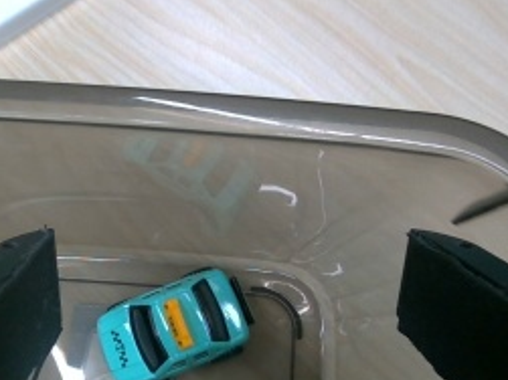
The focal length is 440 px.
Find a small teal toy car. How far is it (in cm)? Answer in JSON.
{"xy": [175, 328], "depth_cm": 18.0}
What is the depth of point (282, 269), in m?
0.219
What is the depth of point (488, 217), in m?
0.102
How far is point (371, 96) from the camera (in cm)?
24.2
